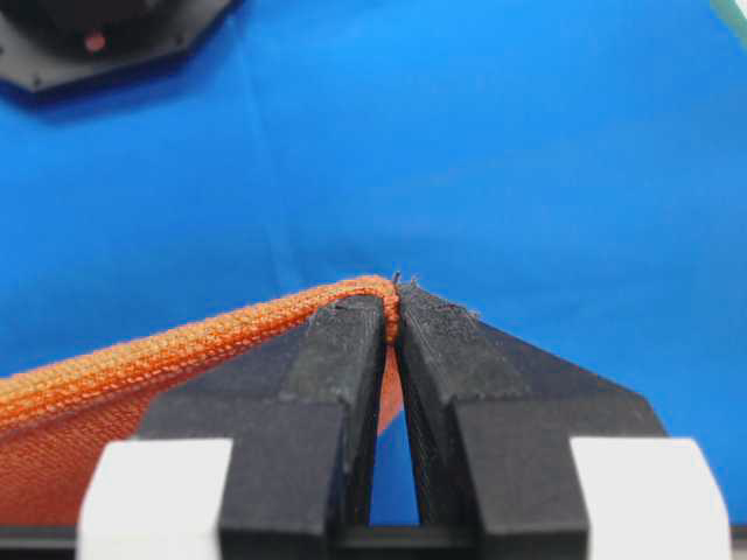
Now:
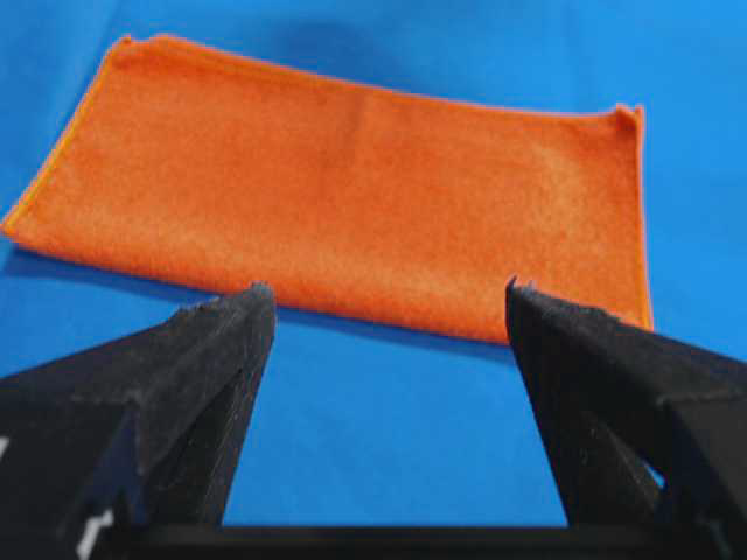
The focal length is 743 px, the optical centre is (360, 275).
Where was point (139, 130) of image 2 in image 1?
out of view
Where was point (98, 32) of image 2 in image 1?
out of view
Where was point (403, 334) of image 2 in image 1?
out of view
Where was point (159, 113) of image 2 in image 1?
out of view
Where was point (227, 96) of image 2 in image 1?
out of view
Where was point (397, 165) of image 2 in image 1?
out of view
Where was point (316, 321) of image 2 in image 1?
out of view
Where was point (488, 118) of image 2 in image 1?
out of view
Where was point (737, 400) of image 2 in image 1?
on the gripper
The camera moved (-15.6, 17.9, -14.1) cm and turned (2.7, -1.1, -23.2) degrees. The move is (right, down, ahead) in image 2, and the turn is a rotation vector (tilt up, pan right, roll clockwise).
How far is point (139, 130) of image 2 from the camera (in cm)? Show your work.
Same point in image 1: out of view, so can't triangulate
Depth by eye ~ 38.8 cm
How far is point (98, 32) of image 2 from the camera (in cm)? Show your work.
Same point in image 1: out of view, so can't triangulate
Depth by eye ~ 43.0 cm
